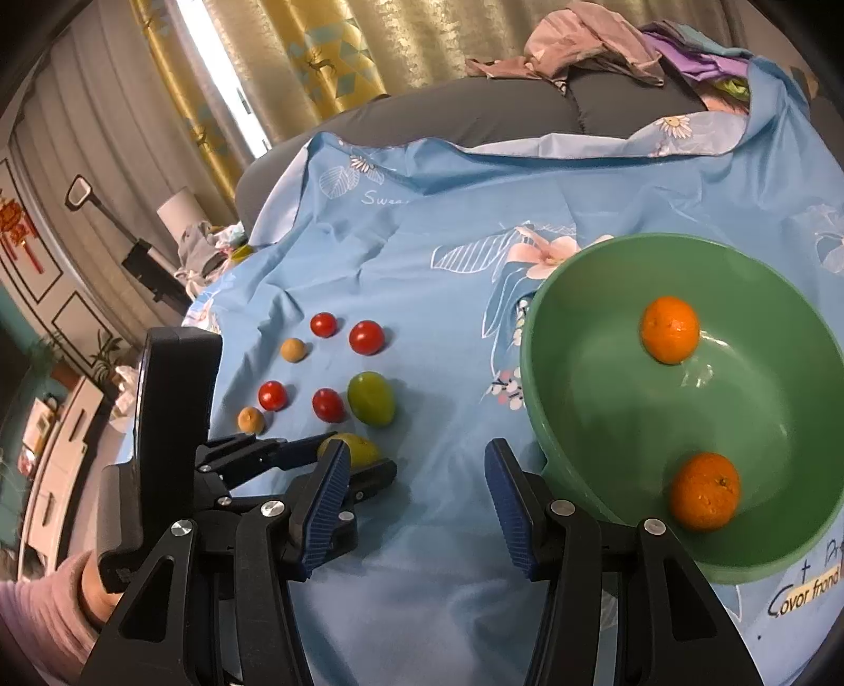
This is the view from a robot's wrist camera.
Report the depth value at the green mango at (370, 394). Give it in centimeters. 22.3 centimeters, roughly.
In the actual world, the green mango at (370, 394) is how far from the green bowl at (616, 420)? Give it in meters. Roughly 0.164 meters in a straight line.
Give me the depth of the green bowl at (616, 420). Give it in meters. 0.172 meters.
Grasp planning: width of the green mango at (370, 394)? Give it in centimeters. 3.3 centimeters, roughly.
